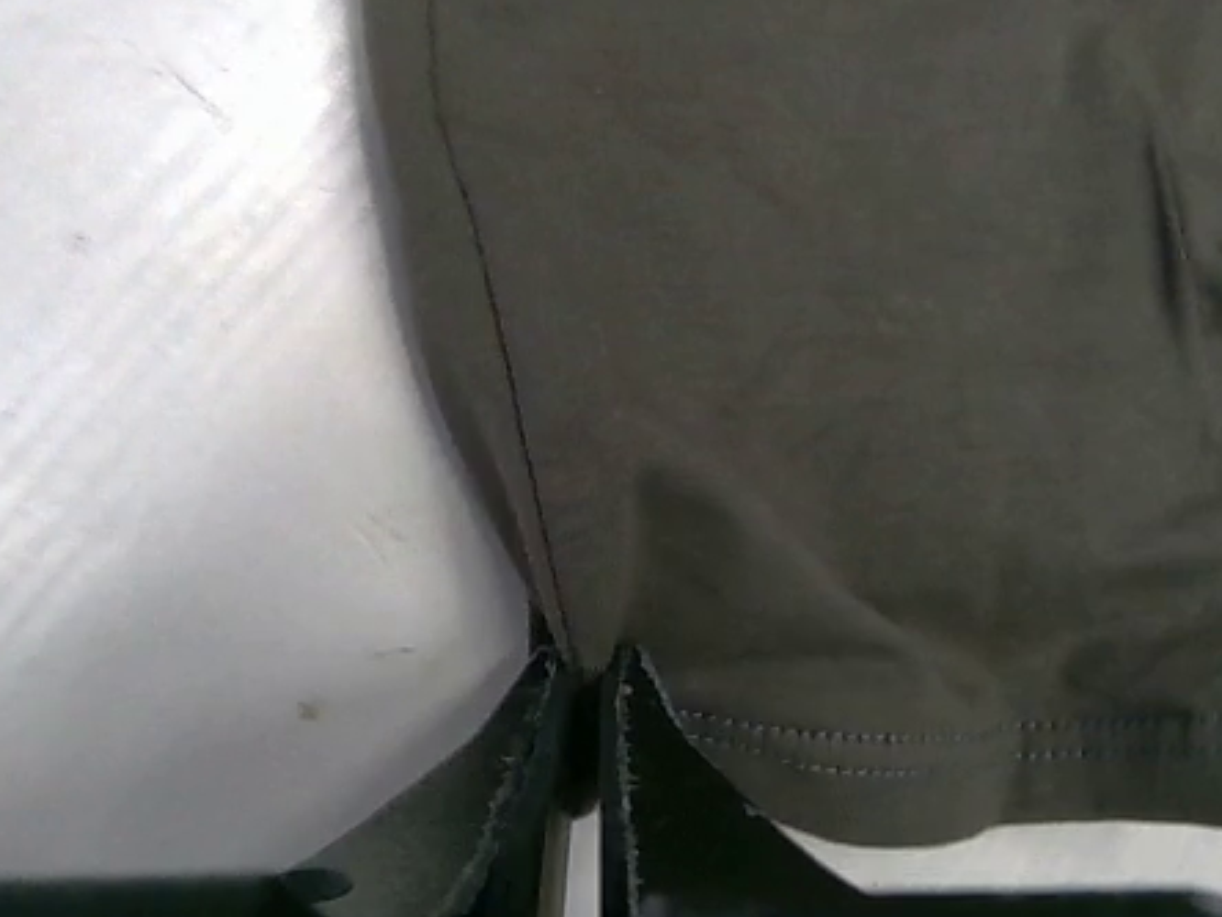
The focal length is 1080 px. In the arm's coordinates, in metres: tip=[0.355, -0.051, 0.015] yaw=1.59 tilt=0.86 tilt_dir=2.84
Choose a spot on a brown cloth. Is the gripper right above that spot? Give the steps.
Brown cloth: pixel (959, 238)
Where the gripper would land: (588, 659)
Offset right in the picture ≈ 0.062 m
Offset up in the picture ≈ 0.064 m
Picture right, in the arm's axes = (cos(yaw), sin(yaw)) = (cos(1.59), sin(1.59)) = (-0.019, 1.000)
Picture up, in the arm's axes = (-sin(yaw), cos(yaw)) = (-1.000, -0.019)
Move = offset right · picture right + offset up · picture up = 0.062 · (-0.019, 1.000) + 0.064 · (-1.000, -0.019) = (-0.065, 0.061) m
New position = tip + move = (0.355, -0.051) + (-0.065, 0.061) = (0.290, 0.010) m
Length of the move = √((-0.065)² + 0.061²) = 0.089 m
Lined up (within 0.02 m)? 0.089 ≥ 0.02, so no
